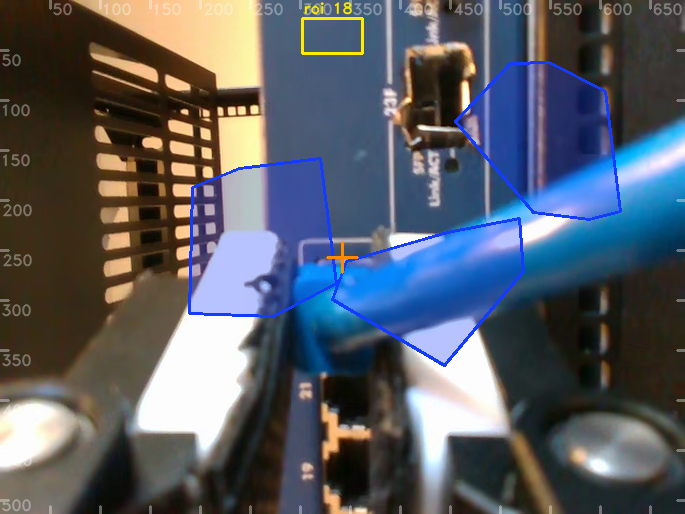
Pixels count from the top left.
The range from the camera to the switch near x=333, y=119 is 11 cm.
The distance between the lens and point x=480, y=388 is 7 cm.
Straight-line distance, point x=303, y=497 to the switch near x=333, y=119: 7 cm.
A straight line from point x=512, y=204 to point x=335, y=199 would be 3 cm long.
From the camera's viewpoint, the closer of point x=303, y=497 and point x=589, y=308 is point x=589, y=308.
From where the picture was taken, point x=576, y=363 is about 9 cm away.
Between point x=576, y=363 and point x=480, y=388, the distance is 3 cm.
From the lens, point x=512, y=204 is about 10 cm away.
